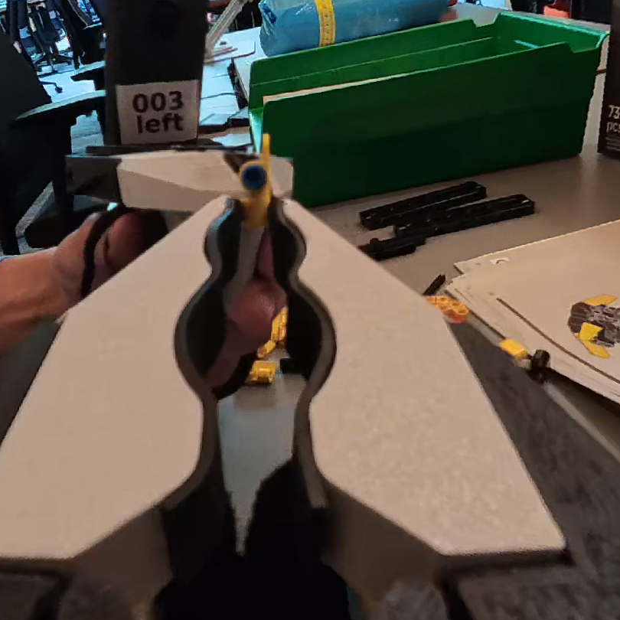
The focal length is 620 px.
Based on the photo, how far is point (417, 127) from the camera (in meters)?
0.513

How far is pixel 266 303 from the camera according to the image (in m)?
0.233

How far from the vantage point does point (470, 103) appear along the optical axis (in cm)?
50.7

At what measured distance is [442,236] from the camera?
464 mm

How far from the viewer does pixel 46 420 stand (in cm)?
7.8

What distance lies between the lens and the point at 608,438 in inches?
11.09

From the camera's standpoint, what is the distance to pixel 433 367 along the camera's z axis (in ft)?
0.294

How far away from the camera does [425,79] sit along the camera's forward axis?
486 millimetres

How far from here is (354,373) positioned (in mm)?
88
